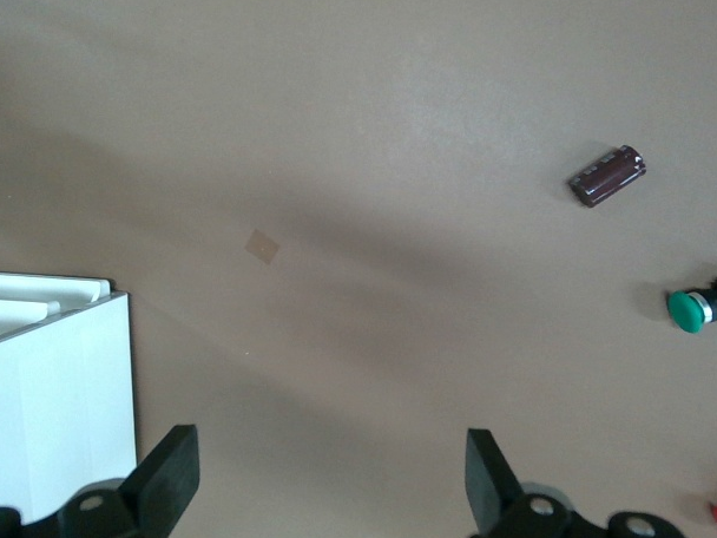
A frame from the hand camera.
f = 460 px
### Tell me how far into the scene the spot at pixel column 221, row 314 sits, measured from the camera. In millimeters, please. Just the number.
473

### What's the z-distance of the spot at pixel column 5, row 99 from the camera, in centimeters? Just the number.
45.4

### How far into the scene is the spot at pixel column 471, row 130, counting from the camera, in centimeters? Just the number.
40.4

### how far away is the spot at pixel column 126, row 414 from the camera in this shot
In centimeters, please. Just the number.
48.8

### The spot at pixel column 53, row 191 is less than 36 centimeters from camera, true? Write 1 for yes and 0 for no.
0

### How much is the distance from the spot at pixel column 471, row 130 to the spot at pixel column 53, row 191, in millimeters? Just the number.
419

